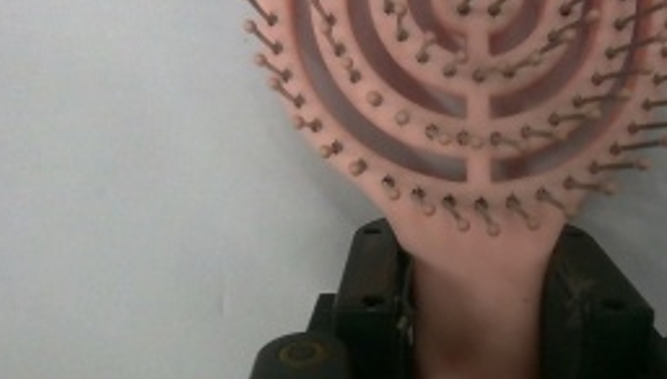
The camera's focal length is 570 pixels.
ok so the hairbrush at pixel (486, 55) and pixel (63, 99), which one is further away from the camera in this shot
Pixel (63, 99)
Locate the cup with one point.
I can't see the cup here.
